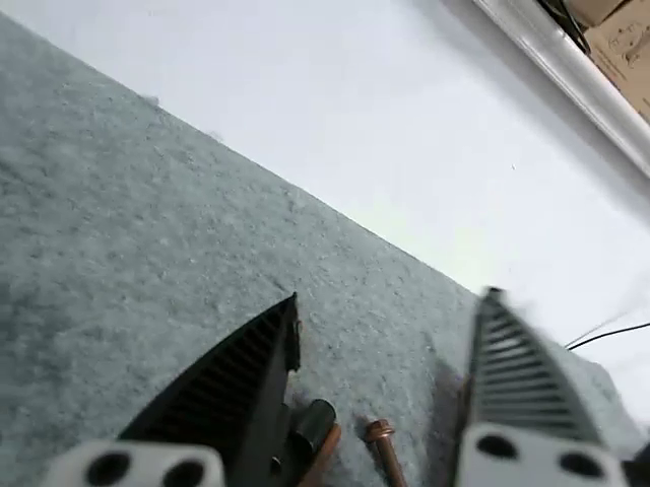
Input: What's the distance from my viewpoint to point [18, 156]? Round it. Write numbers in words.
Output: Twenty-seven centimetres.
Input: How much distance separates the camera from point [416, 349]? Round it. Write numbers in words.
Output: Forty-one centimetres.
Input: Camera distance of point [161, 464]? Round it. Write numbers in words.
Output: Seven centimetres.
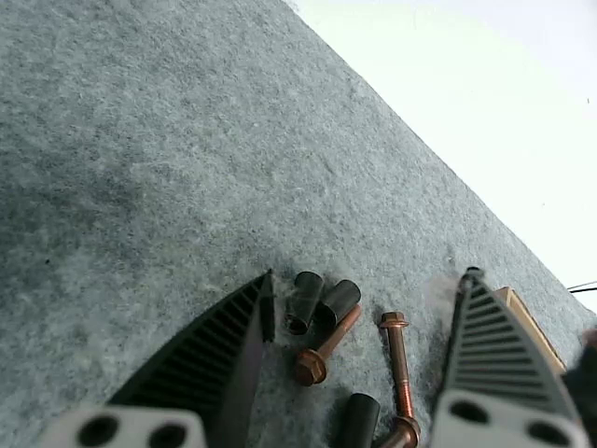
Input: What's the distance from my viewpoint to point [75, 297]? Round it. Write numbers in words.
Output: Sixteen centimetres.
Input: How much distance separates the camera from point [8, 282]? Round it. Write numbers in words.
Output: Fifteen centimetres.
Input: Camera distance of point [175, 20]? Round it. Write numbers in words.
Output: Twenty-eight centimetres.
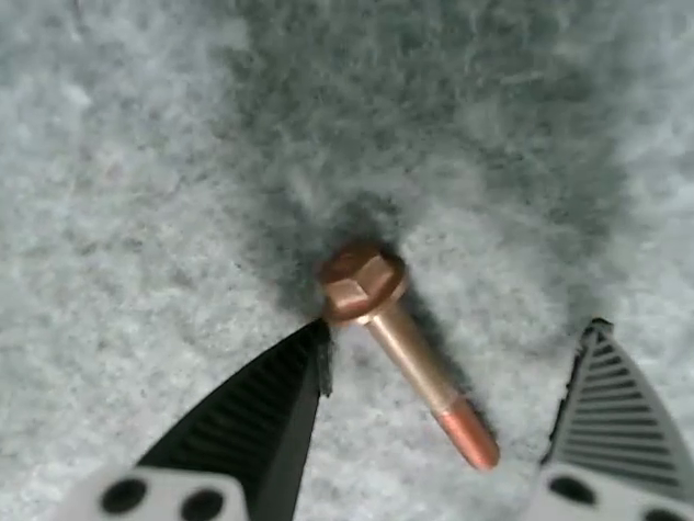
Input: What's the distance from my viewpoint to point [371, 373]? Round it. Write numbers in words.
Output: Thirteen centimetres.
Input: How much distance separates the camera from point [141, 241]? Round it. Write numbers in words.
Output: Twelve centimetres.
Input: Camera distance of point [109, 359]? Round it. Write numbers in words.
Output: Thirteen centimetres.
